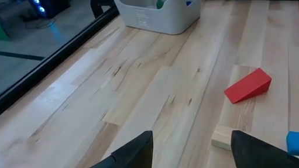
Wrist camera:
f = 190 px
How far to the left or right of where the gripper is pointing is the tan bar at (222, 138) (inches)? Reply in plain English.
Centering the tool tip on the tan bar at (222, 138) calls for a sideways translation of 2 inches to the right.

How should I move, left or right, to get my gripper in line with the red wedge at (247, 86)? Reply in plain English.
To bring the tool in line with the red wedge at (247, 86), nudge it right.

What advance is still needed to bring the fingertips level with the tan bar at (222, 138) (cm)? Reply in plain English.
Along where the gripper points, the separation between its tips and the tan bar at (222, 138) is 10 centimetres.

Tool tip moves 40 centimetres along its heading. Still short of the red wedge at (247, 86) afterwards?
Nope.

